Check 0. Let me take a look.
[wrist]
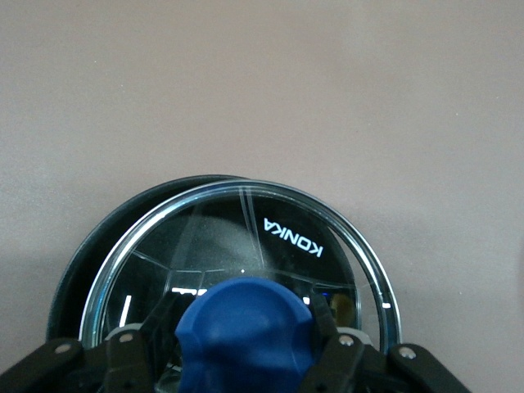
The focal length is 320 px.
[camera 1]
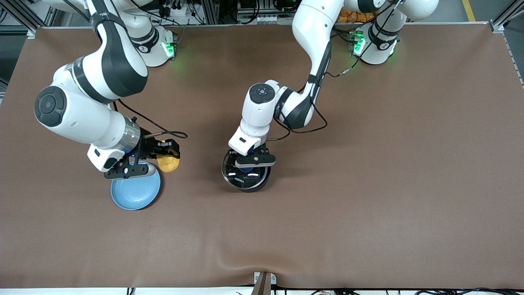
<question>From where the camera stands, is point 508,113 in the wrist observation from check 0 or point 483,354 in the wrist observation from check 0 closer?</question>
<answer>Of the two, point 508,113 in the wrist observation from check 0 and point 483,354 in the wrist observation from check 0, the one nearest the camera is point 483,354 in the wrist observation from check 0.</answer>
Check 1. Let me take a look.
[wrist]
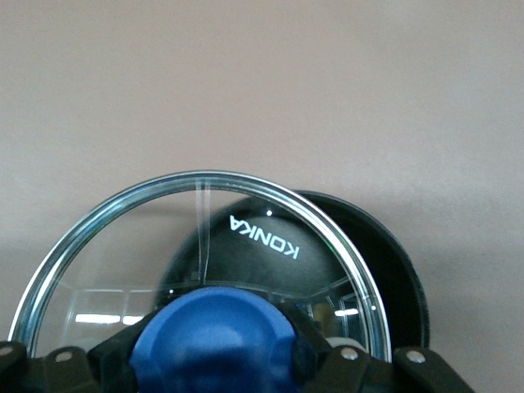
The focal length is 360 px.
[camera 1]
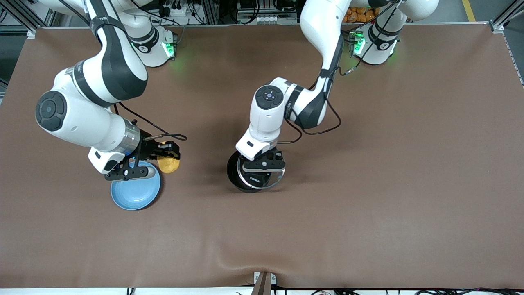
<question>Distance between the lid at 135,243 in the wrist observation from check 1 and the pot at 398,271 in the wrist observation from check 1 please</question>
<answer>In the real scene, the lid at 135,243 in the wrist observation from check 1 and the pot at 398,271 in the wrist observation from check 1 are separated by 20.0 centimeters, point to point.</answer>
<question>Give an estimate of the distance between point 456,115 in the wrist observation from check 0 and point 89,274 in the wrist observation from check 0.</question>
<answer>Straight-line distance, point 456,115 in the wrist observation from check 0 to point 89,274 in the wrist observation from check 0: 37.5 centimeters.</answer>
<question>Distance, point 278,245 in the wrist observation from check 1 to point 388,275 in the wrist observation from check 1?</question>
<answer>Point 388,275 in the wrist observation from check 1 lies at a distance from point 278,245 in the wrist observation from check 1 of about 10.6 centimeters.</answer>
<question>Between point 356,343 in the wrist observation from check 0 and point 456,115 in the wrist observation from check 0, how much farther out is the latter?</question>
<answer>The additional distance from the camera to point 456,115 in the wrist observation from check 0, beyond point 356,343 in the wrist observation from check 0, is 23.3 centimeters.</answer>
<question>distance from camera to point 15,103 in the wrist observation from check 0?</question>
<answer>Seen from the camera, point 15,103 in the wrist observation from check 0 lies at a depth of 24.2 centimeters.</answer>
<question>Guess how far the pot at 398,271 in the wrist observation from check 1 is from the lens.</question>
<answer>The pot at 398,271 in the wrist observation from check 1 lies at roughly 27.0 centimeters from the camera.</answer>
